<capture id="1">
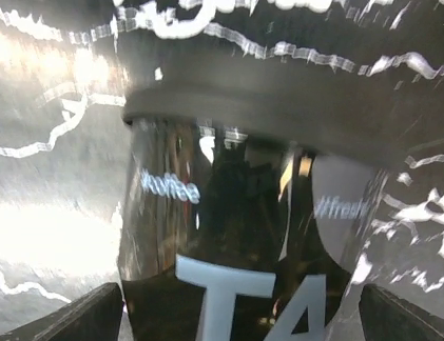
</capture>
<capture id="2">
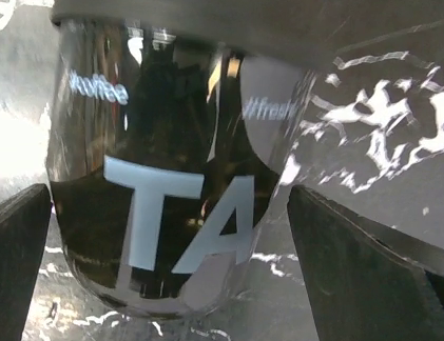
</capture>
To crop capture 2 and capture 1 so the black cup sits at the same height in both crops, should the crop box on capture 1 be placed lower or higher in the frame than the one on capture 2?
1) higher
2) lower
2)
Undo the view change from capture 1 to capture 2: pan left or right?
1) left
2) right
1)
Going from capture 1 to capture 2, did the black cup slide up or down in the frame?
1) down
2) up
2)
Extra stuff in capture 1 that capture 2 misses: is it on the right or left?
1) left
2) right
1)
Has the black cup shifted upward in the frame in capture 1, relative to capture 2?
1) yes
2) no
2)
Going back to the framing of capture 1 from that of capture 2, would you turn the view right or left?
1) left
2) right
1)
